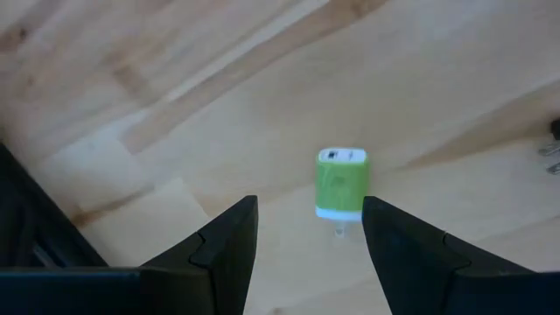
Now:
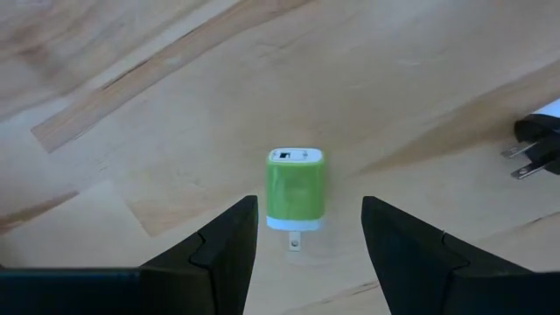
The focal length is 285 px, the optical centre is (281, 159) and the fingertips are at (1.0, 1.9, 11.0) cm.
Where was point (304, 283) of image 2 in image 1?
[347, 264]
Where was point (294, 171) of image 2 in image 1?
[340, 170]
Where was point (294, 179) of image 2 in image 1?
[340, 176]
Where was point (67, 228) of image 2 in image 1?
[145, 219]
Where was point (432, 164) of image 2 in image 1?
[471, 160]
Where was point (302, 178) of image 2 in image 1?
[347, 176]
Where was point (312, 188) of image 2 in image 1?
[356, 184]
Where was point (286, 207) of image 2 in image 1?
[333, 200]
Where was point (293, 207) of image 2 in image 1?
[339, 200]
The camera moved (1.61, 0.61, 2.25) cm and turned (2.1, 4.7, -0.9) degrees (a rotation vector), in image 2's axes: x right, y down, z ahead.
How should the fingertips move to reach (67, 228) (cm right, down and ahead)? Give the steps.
Same point in image 1: (145, 219)
Lens distortion: small
With the camera's turn undone = (145, 219) rotated by (-2.1, -4.7, 0.9) degrees = (113, 230)
Shift in x = 113 - 67 = 46 px
Pixels from centre = 113 - 281 = -168 px
Depth = (focal length × move right - pixels from centre × move ahead) / shift = (285 × 1.61 - (-168) × 2.25) / 46 = (458.85 - (-378)) / 46 = 836.85 / 46 = 18.2 cm
Right of the camera ≈ -13.9 cm
Down from the camera ≈ 4.5 cm
Offset = (right, down, depth) - fingertips = (-13.9, 4.5, 18.2) - (1.0, 1.9, 11.0) = (-14.9, 2.6, 7.2) cm
Would the fingertips close on that exact spot? no
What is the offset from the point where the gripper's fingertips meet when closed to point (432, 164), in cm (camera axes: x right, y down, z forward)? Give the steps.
Same point in image 1: (471, 160)
Lens distortion: small
With the camera's turn undone = (471, 160) rotated by (-2.1, -4.7, 0.9) degrees = (439, 173)
Shift in y = 173 - 164 = 9 px, too small to triangulate
Depth by eye ≈ 15.3 cm
Right of the camera = (x - centre x) × depth / focal length = (432 - 281) × 15.3 / 285 = 8.1 cm
Down from the camera = (y - centre y) × depth / focal length = (164 - 159) × 15.3 / 285 = 0.3 cm
Offset = (right, down, depth) - fingertips = (8.1, 0.3, 15.3) - (1.0, 1.9, 11.0) = (7.1, -1.6, 4.3) cm
Would the fingertips close on that exact spot? no
